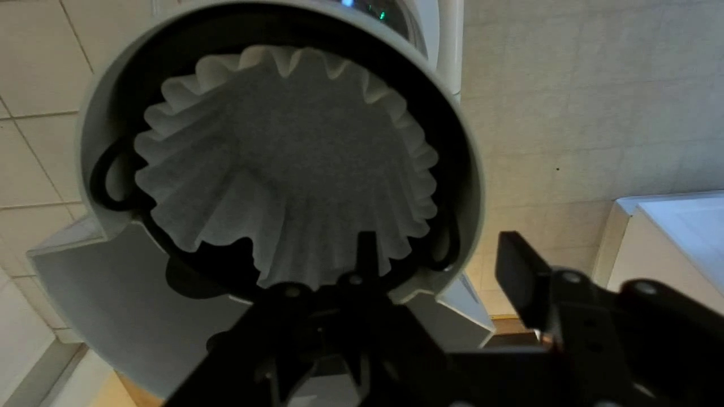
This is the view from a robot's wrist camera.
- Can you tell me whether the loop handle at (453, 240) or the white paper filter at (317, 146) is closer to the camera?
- the loop handle
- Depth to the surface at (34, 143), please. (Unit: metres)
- 0.470 m
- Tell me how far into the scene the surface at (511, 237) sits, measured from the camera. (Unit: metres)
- 0.155 m
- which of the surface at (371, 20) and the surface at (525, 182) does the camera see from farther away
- the surface at (525, 182)
